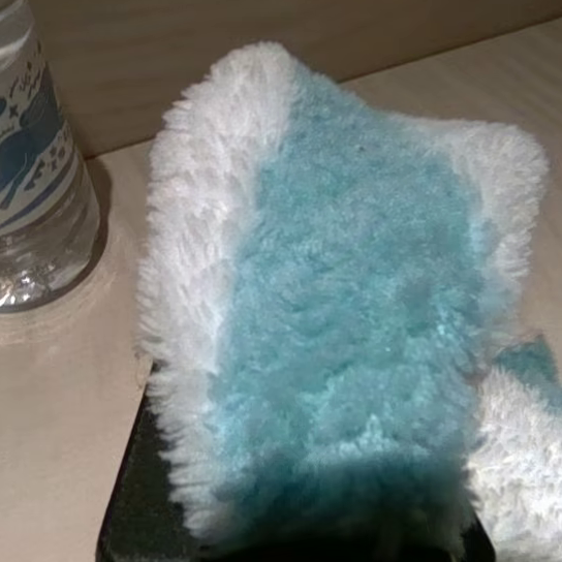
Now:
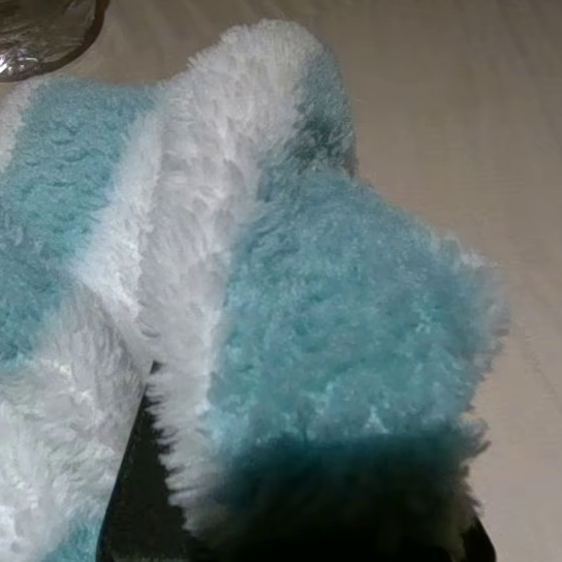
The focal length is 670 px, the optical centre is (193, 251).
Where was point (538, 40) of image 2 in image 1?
out of view
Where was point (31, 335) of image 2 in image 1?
out of view
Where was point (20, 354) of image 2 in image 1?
out of view
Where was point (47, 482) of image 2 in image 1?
out of view
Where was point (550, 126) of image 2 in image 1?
out of view
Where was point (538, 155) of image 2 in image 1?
out of view
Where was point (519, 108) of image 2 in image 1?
out of view
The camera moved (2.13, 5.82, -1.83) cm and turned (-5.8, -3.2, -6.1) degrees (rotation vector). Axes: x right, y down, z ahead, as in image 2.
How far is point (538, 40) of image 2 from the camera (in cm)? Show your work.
Same point in image 1: out of view, so can't triangulate
Estimated depth ≈ 24.1 cm
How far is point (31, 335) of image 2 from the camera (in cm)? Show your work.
Same point in image 1: out of view, so can't triangulate
Estimated depth ≈ 11.4 cm
